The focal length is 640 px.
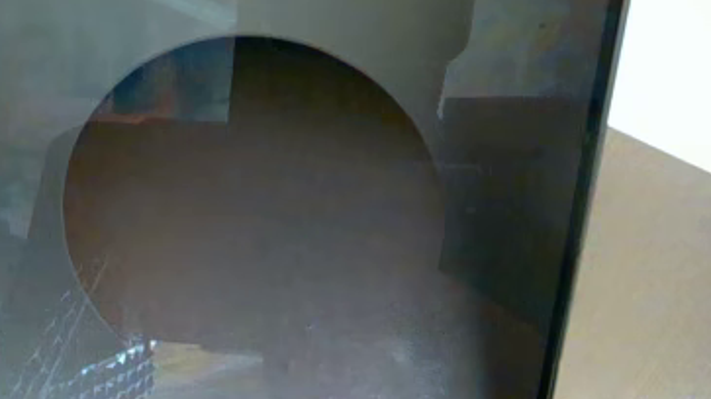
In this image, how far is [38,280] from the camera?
0.076 m

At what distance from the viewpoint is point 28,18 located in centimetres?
6.6

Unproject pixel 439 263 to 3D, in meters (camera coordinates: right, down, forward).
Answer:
(0.010, 0.008, 0.081)

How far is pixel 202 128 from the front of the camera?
0.073m

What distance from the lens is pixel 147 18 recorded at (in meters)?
0.068

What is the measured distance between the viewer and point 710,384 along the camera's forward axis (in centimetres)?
76.2

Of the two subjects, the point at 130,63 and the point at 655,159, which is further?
the point at 655,159

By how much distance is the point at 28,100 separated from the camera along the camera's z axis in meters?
0.069

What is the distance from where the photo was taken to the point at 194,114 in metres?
0.072

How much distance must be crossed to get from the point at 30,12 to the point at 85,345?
0.042 metres

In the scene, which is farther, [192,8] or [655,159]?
[655,159]

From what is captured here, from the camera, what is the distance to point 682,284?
796 millimetres

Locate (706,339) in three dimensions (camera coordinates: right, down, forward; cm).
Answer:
(39.0, 15.9, 77.5)

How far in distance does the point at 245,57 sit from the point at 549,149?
0.118 ft

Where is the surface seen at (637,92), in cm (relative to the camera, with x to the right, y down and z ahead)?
(30.8, -11.8, 76.1)

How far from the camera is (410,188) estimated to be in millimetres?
77

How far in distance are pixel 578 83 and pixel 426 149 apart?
18mm

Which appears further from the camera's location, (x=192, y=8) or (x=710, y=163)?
(x=710, y=163)

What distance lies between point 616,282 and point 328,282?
79.7 cm

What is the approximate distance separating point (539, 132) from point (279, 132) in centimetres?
3.0
